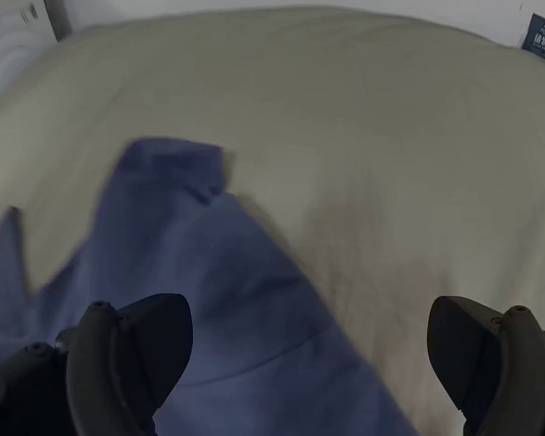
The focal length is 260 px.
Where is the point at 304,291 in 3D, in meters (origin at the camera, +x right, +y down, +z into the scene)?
(0.018, 0.044, 0.152)

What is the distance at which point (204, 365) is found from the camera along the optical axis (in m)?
0.133

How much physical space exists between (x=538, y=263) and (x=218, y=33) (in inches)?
23.37

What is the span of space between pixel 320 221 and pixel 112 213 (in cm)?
15.4

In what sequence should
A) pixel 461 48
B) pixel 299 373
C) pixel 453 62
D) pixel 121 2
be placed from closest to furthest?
pixel 299 373 < pixel 453 62 < pixel 461 48 < pixel 121 2

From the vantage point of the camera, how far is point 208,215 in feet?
0.560

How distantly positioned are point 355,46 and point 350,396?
0.439m

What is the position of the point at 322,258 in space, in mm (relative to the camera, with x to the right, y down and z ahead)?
(32, 26, 167)

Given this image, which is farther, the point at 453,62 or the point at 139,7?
the point at 139,7

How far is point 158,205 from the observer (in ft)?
0.592

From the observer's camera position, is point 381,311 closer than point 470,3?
Yes

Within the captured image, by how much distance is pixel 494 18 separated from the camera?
0.380 m

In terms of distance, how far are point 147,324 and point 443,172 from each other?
230 millimetres

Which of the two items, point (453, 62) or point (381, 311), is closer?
point (381, 311)

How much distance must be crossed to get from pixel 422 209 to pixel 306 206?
0.289ft

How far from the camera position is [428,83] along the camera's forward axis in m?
0.268

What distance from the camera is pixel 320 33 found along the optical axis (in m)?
0.380

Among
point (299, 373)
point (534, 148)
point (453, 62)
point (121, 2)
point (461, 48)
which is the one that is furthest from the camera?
point (121, 2)

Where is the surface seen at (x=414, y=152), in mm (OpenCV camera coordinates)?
(126, -56, 206)

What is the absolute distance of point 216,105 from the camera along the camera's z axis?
10.69 inches

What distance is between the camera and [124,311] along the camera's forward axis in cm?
7.8

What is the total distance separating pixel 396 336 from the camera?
13.5 centimetres

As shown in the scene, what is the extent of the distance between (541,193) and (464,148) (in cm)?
9.7
